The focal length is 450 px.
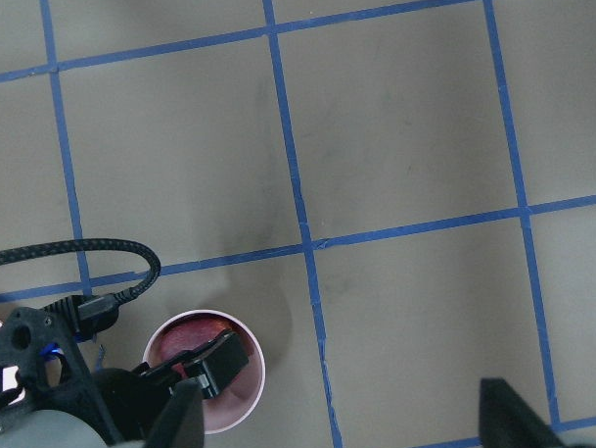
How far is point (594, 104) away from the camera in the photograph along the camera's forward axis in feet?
1.592

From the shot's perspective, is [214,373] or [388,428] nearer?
[214,373]

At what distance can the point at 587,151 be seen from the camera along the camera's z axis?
1.593 feet

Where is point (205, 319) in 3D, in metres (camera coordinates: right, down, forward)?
(-0.093, 0.095, 0.454)

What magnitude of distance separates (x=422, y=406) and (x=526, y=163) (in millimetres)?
285

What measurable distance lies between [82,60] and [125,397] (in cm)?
37.7

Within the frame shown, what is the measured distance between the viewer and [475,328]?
0.487 meters

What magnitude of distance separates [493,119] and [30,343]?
46.9cm

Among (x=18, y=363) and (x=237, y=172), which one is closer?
(x=18, y=363)

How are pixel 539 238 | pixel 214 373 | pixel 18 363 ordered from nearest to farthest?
pixel 18 363, pixel 214 373, pixel 539 238

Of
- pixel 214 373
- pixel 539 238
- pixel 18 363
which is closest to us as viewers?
pixel 18 363

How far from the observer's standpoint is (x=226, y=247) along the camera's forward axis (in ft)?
1.613

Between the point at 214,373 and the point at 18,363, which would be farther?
the point at 214,373

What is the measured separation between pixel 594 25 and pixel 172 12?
455mm

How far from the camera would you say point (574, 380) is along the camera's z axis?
1.594 ft

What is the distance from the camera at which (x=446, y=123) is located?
1.601ft

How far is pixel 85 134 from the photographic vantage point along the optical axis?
19.45 inches

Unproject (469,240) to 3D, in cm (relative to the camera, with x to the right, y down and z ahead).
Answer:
(18.5, 1.8, 48.7)

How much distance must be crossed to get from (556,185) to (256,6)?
37.6 centimetres

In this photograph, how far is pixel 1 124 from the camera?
49.5cm

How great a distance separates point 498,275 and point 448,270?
0.054 metres

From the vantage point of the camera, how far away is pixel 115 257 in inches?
19.43

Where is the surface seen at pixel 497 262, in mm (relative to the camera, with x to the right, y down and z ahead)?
(215, 41, 487)
